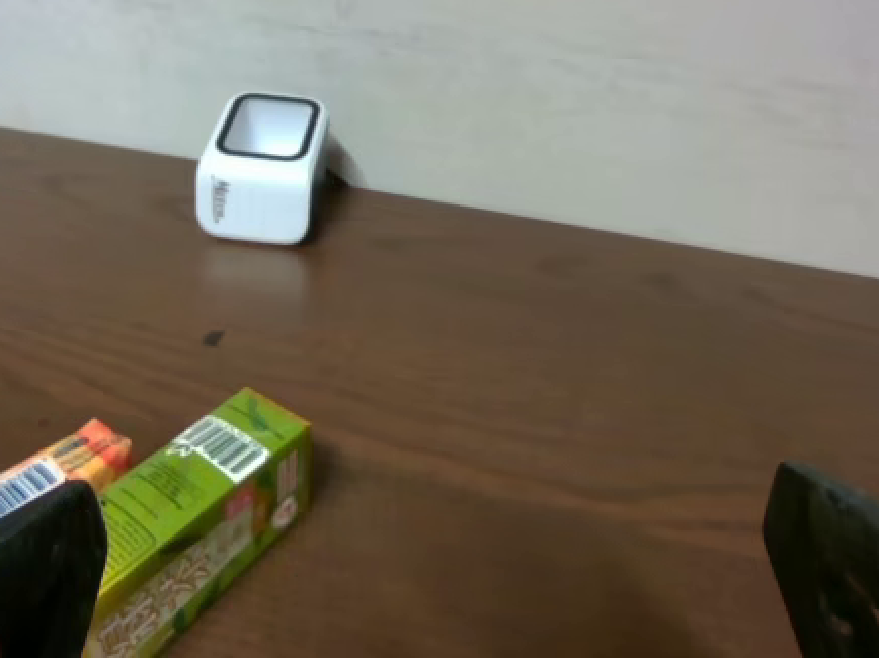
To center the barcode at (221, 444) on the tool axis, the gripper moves 77 mm left and 86 mm down.
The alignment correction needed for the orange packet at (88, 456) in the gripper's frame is 124 mm left and 85 mm down.
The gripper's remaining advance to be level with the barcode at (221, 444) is 131 mm.
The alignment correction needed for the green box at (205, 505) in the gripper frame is 75 mm left and 90 mm down.
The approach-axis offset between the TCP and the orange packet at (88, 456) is 122 mm.
